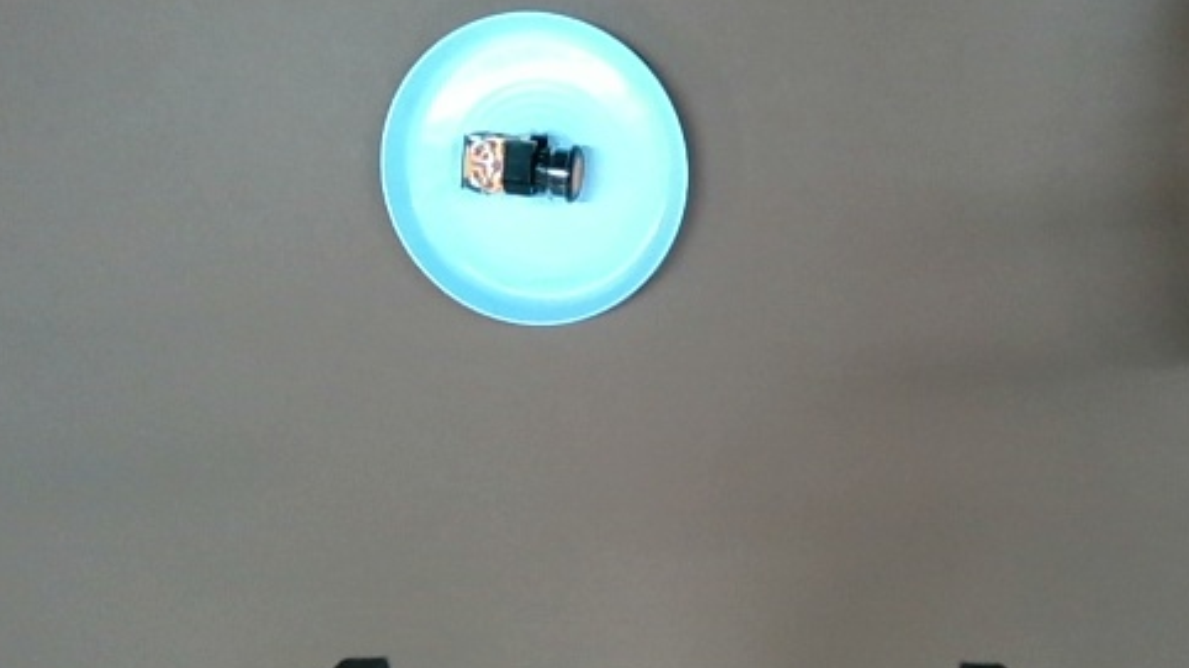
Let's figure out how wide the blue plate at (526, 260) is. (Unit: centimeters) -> 18.4
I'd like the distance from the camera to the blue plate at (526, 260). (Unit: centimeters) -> 59.5
